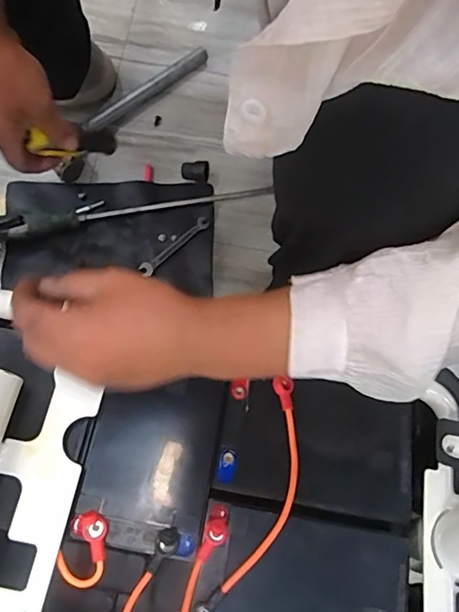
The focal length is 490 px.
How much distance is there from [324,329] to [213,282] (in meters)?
0.402

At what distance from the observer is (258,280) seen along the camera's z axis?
0.676 meters

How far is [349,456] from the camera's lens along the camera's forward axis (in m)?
0.389

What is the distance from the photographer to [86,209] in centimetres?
68.7

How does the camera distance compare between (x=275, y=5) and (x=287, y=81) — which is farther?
(x=275, y=5)

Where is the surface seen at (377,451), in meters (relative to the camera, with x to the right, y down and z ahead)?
(0.115, 0.114, 0.383)

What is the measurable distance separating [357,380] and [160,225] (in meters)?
0.455

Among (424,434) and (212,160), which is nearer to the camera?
(424,434)

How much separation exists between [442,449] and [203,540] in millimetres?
191

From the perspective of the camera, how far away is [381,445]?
38.5 cm

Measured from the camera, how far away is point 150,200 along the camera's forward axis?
705 millimetres

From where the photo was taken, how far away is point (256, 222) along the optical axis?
0.726m

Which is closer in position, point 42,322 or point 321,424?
point 42,322

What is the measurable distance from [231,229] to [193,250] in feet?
0.283

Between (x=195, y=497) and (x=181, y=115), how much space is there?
0.578 metres

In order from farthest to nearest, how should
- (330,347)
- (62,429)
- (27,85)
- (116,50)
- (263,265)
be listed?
(116,50)
(263,265)
(27,85)
(62,429)
(330,347)

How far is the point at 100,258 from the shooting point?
0.684 metres

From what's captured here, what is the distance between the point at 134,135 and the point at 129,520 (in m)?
0.563

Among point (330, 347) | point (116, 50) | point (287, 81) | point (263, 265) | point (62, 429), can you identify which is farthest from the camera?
point (116, 50)

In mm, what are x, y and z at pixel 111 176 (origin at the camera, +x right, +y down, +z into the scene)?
(-176, -192, 724)

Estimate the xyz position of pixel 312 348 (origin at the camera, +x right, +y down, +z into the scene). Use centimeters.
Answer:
(4.9, 2.5, 29.2)

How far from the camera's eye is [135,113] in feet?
2.390

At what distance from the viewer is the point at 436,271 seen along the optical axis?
0.875ft
